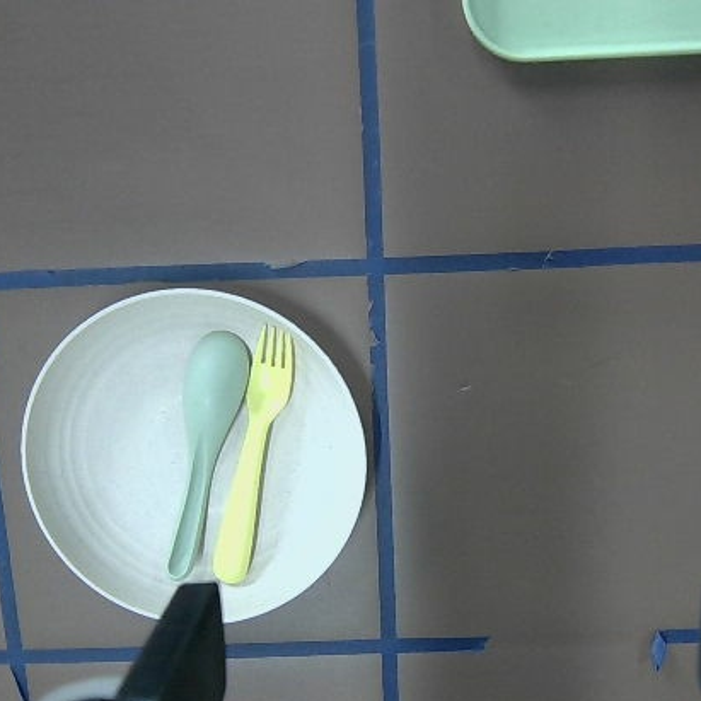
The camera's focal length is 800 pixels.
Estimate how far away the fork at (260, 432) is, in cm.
47.9
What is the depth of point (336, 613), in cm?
50.2
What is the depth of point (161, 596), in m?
0.489
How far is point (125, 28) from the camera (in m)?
0.436
